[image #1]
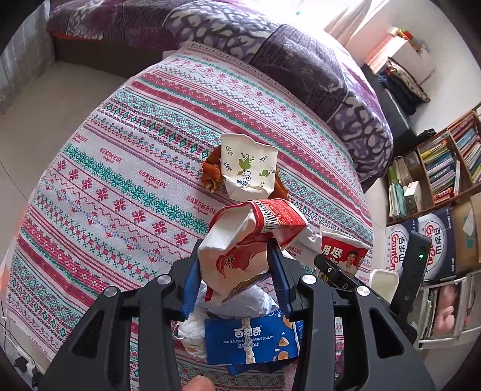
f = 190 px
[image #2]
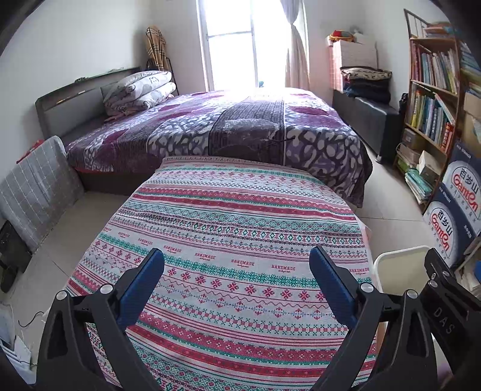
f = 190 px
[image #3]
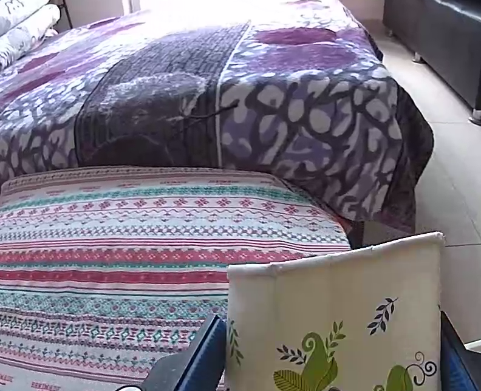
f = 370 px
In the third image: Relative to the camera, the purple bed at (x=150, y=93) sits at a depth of 597mm.
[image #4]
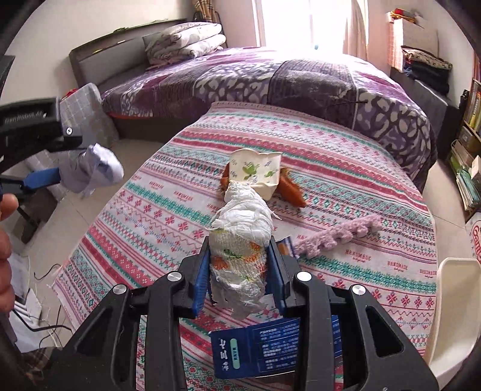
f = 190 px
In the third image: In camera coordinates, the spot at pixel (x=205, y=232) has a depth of 427mm.
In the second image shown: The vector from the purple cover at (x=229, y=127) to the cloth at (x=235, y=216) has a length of 372mm.
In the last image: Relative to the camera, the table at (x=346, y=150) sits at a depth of 329mm.
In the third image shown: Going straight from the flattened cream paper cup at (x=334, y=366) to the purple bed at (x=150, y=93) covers 577mm.
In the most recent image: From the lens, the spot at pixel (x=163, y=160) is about 379mm away.
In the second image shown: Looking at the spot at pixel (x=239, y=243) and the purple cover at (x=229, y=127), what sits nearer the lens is the spot at pixel (x=239, y=243).
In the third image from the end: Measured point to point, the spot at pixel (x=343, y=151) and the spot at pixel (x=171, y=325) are 638mm apart.
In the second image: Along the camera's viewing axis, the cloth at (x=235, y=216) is 396mm out.
